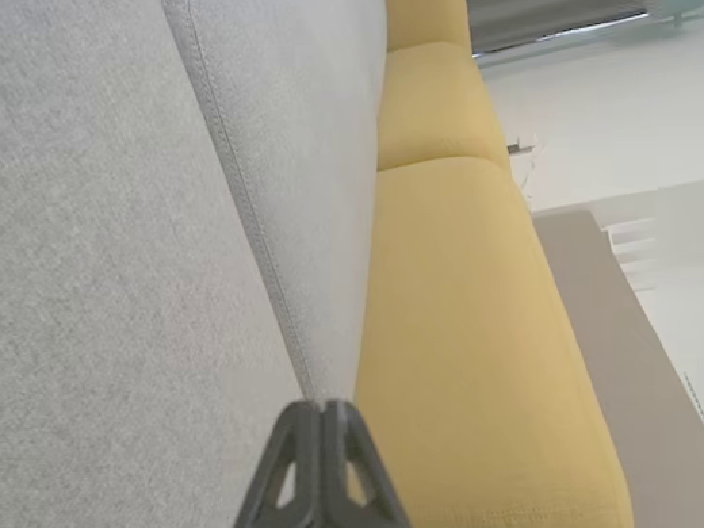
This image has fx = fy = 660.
> What distance is there between the point at column 693, row 271 and the point at column 532, row 103 in metres? Leave out the unit.
1.08
> For my depth test, please say which of the point at column 213, row 10 and the point at column 693, row 271 is the farther object.
point at column 693, row 271
> Would you say the point at column 532, row 103 or the point at column 294, row 14 is farther from the camera?
point at column 532, row 103
> Of the point at column 674, row 23 and the point at column 573, row 484, which is a longer way from the camera?
point at column 674, row 23
> What's the z-distance of the point at column 585, row 205 from the camera in metres? Leave out the unit.
2.01
> How far off is the point at column 585, row 205 from the point at column 674, row 23 in metres? Leave out the unit.
1.92
> Give the 3D distance separating the point at column 213, row 10 and the point at column 573, row 484. (Unit: metres) Leave out the unit.
0.63
